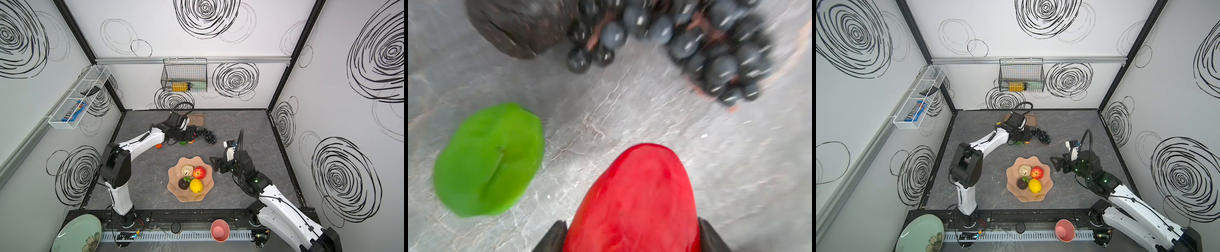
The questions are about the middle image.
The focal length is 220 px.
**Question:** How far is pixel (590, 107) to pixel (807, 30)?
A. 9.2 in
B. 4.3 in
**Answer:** A

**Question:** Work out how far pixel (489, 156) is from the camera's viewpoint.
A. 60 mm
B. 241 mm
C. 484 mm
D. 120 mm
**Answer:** D

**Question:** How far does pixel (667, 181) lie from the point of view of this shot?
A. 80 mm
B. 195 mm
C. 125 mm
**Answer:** A

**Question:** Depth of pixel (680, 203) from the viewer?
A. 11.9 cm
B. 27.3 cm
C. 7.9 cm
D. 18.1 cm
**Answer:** C

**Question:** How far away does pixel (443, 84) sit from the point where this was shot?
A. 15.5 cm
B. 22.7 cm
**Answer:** A

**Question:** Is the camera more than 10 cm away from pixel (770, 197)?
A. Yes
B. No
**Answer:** A

